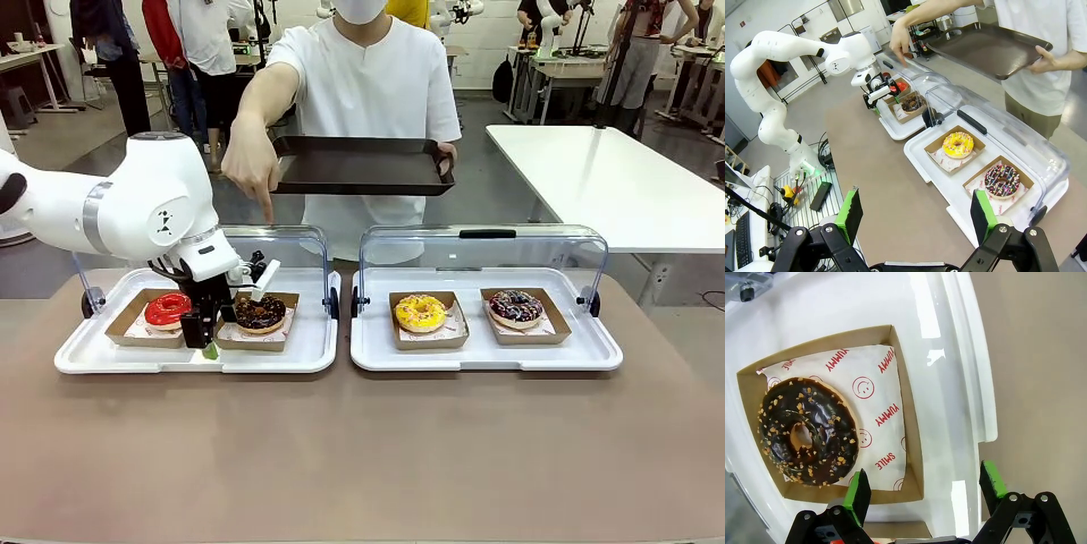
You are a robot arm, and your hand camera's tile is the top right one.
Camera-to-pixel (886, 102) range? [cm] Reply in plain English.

The camera is 92.0 centimeters from pixel (886, 102).

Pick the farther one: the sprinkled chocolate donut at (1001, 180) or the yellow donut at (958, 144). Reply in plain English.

The yellow donut is more distant.

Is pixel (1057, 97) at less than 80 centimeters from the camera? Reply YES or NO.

YES

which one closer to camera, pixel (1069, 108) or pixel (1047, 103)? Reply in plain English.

The nearer one is pixel (1047, 103).

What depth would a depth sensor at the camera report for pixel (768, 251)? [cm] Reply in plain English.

Roughly 67.3 centimeters from the viewpoint.

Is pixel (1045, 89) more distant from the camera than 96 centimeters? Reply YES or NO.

NO

